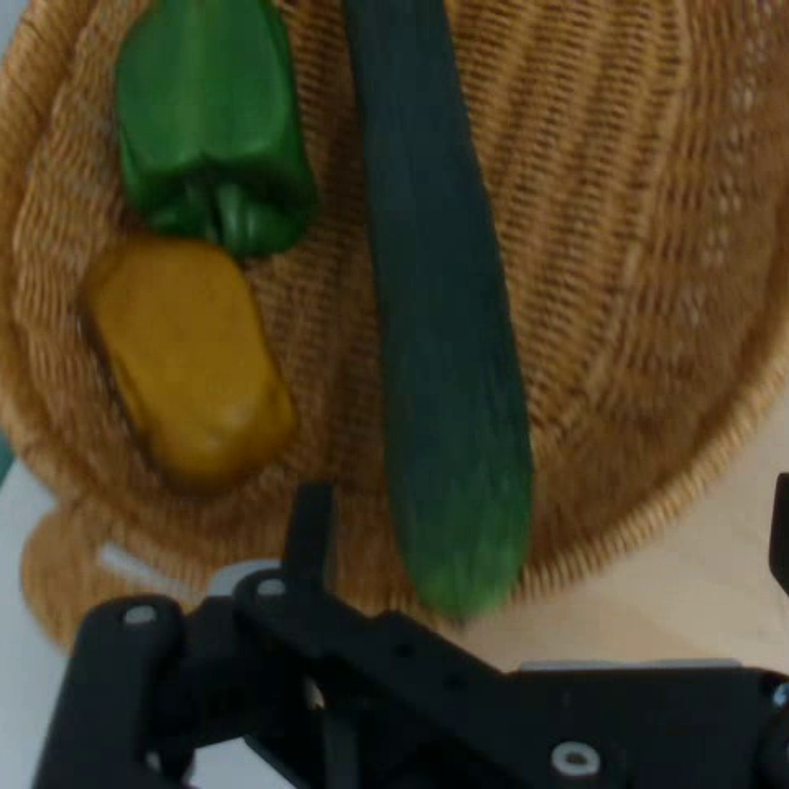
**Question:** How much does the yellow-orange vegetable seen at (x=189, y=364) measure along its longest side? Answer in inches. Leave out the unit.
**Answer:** 3.4

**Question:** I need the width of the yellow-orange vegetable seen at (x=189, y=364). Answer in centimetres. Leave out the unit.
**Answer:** 4.8

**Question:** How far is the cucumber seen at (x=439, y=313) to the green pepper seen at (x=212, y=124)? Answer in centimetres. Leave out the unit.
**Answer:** 10.6

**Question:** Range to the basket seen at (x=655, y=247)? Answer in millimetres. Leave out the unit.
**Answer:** 358

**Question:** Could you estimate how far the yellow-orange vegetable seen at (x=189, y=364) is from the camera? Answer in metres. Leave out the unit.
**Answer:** 0.306

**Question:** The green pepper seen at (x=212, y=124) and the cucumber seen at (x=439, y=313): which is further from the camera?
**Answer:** green pepper

